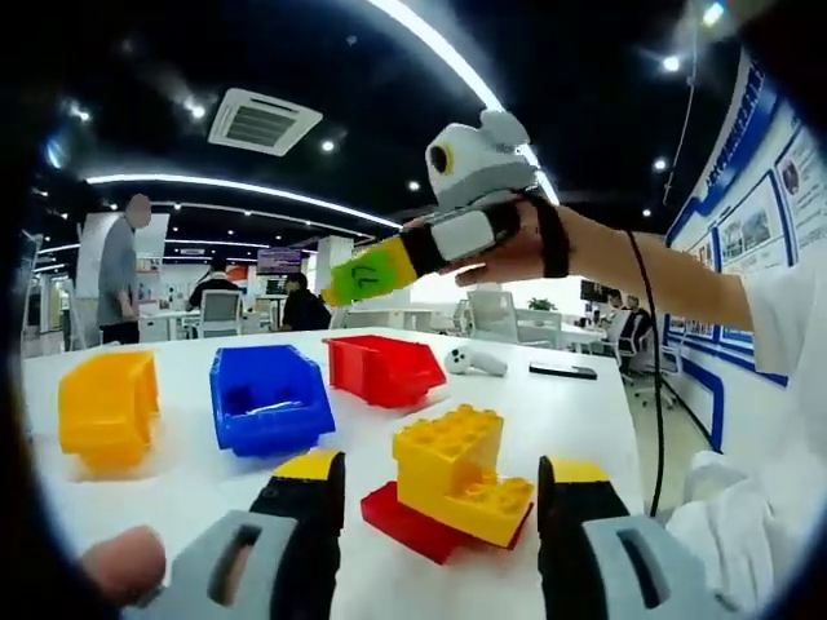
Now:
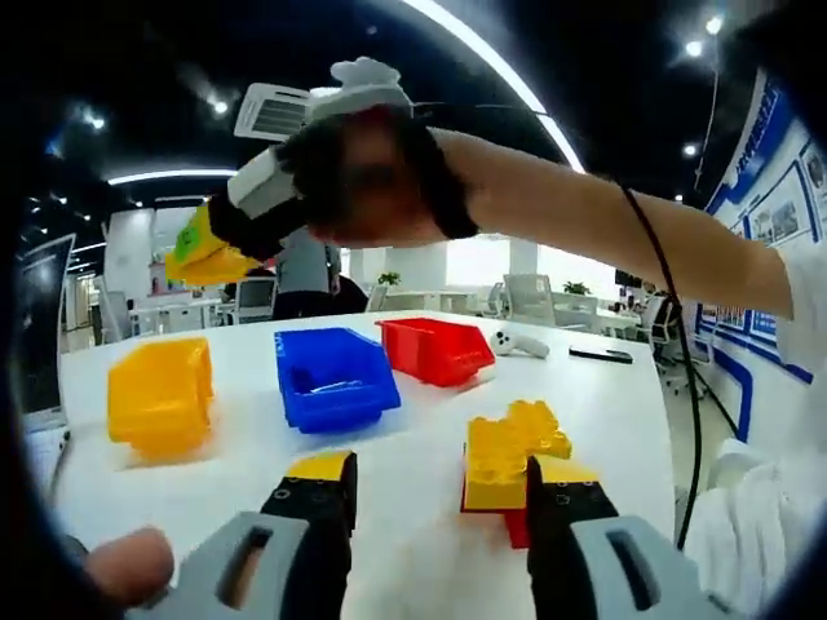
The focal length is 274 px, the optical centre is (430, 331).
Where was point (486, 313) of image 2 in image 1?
[450, 330]
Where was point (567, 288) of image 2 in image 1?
[532, 304]
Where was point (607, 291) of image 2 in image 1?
[573, 306]
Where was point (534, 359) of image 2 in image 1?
[491, 377]
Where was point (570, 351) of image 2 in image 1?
[530, 369]
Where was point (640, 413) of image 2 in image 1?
[605, 432]
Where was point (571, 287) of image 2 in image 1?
[536, 303]
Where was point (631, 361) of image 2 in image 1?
[595, 376]
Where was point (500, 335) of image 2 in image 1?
[456, 353]
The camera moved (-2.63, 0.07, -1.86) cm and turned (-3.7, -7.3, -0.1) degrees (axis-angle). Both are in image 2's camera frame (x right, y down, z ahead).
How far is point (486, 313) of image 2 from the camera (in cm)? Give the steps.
Match in image 1: (450, 330)
Lens distortion: small
Without the rotation = (450, 330) rotated by (3.7, 7.3, 0.1) degrees = (486, 312)
Shift in y = 312 - 313 = -1 px, too small to triangulate
Depth by eye ~ 454.4 cm
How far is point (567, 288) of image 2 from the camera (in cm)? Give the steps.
Match in image 1: (532, 304)
Lens distortion: too large to triangulate
Depth by eye ~ 293.7 cm
